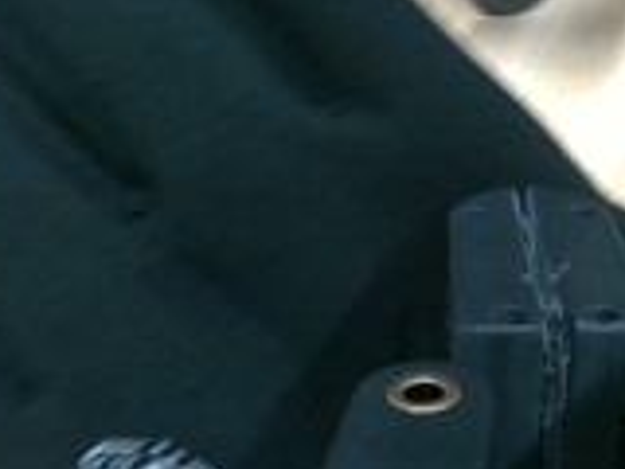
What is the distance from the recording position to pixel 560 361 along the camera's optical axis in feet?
0.271

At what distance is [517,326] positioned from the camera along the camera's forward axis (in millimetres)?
82

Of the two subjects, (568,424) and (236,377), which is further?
(236,377)

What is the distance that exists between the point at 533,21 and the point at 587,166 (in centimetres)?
4.5

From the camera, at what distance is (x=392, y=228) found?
15.9cm

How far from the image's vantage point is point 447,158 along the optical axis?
16.3 centimetres

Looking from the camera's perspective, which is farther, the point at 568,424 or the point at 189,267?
the point at 189,267

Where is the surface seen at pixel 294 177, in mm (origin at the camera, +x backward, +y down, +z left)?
(-164, -11, 3)

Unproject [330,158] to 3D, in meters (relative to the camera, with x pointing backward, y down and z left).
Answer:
(-0.165, -0.015, -0.004)

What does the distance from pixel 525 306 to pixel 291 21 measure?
111mm

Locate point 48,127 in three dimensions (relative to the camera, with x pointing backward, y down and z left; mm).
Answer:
(-176, -21, 50)

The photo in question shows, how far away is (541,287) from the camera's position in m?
0.089

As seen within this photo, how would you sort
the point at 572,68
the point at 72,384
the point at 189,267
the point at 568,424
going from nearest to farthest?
the point at 568,424, the point at 72,384, the point at 189,267, the point at 572,68

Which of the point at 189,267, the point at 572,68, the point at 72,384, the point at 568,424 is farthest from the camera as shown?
the point at 572,68

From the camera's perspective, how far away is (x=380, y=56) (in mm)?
172

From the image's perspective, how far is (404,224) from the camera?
159 mm

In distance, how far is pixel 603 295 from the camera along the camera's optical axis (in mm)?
86

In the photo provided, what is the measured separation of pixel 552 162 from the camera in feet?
0.537

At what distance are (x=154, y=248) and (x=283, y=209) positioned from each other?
2.4 cm

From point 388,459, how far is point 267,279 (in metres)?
0.092

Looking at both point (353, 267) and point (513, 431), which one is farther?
point (353, 267)

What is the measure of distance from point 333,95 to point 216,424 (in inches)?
2.84
